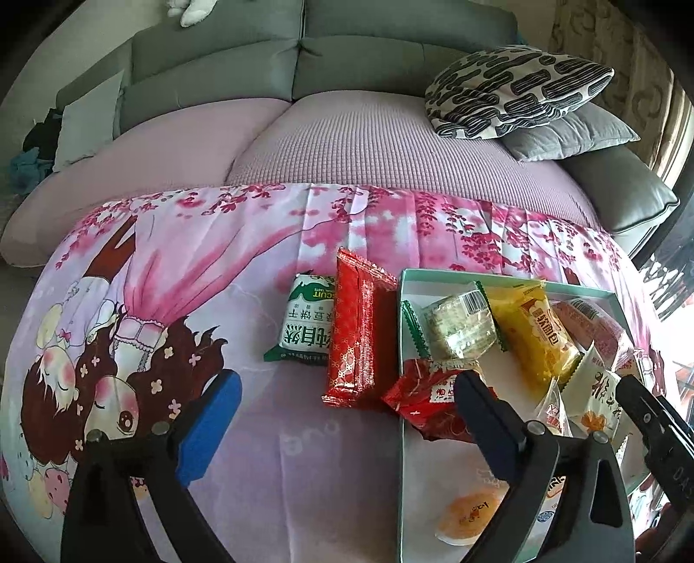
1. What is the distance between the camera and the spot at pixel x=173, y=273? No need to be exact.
about 23 centimeters
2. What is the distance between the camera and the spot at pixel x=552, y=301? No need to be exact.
about 21 centimeters
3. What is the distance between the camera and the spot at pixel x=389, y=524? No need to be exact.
about 13 centimeters
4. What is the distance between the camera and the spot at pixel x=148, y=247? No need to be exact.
about 24 centimeters
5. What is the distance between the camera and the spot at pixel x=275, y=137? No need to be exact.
about 41 centimeters
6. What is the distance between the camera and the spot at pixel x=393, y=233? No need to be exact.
about 27 centimeters
